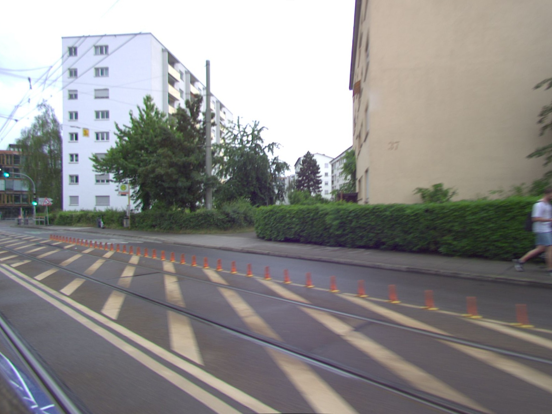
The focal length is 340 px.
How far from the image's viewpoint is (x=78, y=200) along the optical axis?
4725 centimetres

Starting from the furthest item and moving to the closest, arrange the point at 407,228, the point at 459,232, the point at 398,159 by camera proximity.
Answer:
the point at 398,159
the point at 407,228
the point at 459,232

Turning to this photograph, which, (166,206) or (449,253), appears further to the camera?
(166,206)

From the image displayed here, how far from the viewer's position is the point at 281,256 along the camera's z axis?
470 inches

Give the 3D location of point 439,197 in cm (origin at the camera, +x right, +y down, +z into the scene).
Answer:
(572, -33, 1174)

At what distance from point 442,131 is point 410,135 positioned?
118 centimetres

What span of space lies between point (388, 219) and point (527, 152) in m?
5.79

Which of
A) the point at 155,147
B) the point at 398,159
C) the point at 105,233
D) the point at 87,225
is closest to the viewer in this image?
the point at 398,159

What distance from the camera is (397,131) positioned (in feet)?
41.9

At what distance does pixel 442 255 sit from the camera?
10239 mm

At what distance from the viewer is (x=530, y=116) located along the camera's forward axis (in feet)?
39.1

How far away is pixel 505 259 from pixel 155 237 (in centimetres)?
1740

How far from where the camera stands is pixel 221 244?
15630 millimetres

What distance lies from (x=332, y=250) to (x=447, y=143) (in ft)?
18.9

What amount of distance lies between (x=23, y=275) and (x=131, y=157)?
67.9 feet

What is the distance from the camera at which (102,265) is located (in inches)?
401

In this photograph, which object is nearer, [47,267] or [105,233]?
[47,267]

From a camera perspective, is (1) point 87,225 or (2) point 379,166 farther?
(1) point 87,225

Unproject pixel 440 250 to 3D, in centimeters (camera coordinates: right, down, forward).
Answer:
(528, 136, 1079)

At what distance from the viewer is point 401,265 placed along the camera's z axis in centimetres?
898

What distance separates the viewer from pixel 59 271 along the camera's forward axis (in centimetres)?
915

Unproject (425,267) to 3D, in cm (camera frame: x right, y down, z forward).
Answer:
(382, 149, 858)

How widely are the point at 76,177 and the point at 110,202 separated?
5.90 meters
